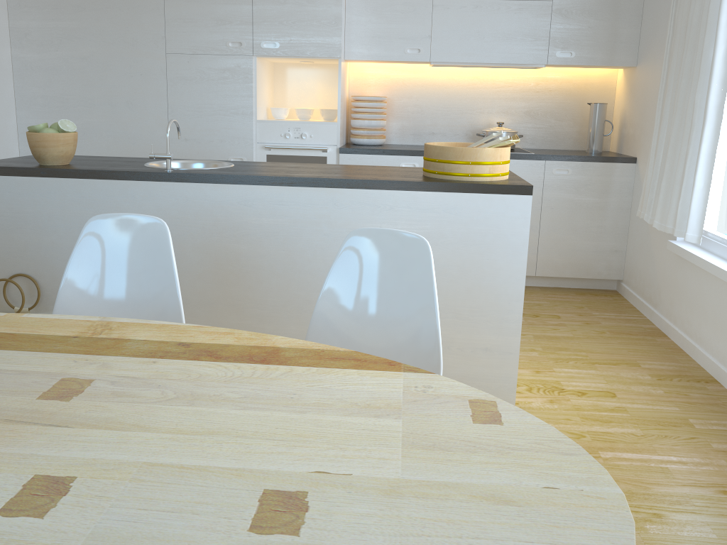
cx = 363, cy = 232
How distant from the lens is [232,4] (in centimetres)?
419

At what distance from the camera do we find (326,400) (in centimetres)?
113

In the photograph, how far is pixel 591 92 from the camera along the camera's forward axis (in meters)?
4.70

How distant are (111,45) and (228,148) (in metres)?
1.05

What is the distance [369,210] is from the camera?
2574 mm

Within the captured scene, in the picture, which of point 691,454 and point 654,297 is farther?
point 654,297

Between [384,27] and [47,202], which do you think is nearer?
[47,202]

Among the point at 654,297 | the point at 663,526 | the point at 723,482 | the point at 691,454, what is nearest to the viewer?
the point at 663,526

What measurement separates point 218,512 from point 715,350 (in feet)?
9.66

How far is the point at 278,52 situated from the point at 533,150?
194 centimetres

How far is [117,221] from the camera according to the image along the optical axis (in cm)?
193

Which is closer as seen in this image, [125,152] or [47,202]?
[47,202]

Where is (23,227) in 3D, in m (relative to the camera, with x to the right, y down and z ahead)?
(-1.46, -0.02, 2.70)

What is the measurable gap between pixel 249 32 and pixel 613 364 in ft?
9.97

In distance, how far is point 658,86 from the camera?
3.89 metres

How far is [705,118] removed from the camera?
3.08 metres

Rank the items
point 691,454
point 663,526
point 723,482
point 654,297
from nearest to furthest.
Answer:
point 663,526, point 723,482, point 691,454, point 654,297

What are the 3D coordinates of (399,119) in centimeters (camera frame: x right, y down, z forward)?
(28, -87, 484)

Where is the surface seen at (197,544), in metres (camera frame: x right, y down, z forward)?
(-0.20, 0.37, 0.75)

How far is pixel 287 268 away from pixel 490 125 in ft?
8.84

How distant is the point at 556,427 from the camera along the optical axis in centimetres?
252

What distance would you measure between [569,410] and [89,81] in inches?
146

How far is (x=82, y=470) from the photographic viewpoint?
90 centimetres
